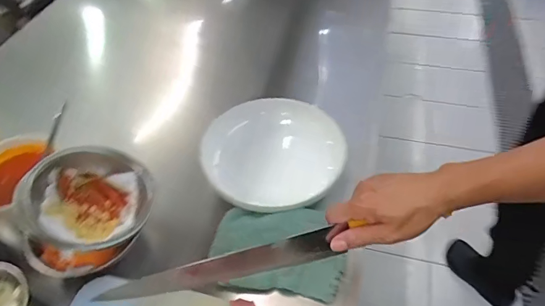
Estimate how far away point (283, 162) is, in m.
0.611
